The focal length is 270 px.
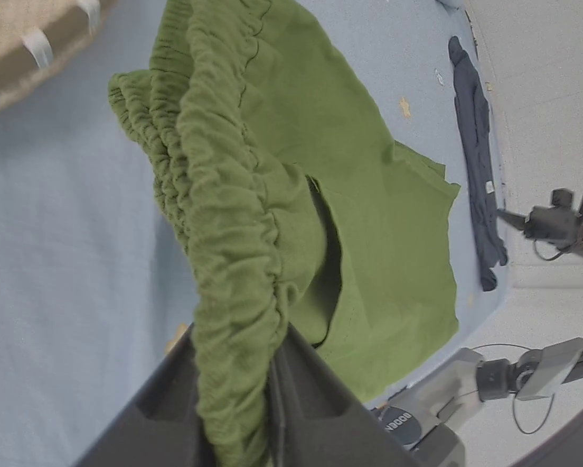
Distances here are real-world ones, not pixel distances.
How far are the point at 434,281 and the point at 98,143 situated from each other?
0.464m

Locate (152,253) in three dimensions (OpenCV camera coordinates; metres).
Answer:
(-0.091, 0.016, 0.169)

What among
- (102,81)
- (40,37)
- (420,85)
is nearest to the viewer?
(40,37)

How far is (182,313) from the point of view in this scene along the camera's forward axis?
18.6 centimetres

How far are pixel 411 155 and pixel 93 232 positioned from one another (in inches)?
15.24

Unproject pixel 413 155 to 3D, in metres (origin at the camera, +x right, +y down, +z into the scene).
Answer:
(0.178, -0.105, 0.375)

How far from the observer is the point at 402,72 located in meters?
0.395

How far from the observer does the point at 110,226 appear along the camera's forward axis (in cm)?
15.1

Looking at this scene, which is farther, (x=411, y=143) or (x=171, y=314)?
(x=411, y=143)

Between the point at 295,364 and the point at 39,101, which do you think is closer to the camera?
the point at 295,364

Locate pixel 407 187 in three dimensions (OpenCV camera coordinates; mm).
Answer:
(155, -56, 354)

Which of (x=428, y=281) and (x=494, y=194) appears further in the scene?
(x=494, y=194)

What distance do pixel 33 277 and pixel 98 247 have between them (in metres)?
0.046

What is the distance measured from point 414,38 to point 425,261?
42.6 cm

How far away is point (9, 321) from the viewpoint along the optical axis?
0.113 meters

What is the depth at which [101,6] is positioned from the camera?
74mm

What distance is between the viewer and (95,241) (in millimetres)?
145

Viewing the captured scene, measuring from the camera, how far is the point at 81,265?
5.54 inches

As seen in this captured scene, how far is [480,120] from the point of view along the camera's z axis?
2.245ft

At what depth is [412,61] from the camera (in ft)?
1.395

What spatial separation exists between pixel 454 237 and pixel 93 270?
56.8 cm

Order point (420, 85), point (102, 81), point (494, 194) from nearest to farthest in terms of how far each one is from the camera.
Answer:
point (102, 81) < point (420, 85) < point (494, 194)

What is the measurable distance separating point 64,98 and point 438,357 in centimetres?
64.6
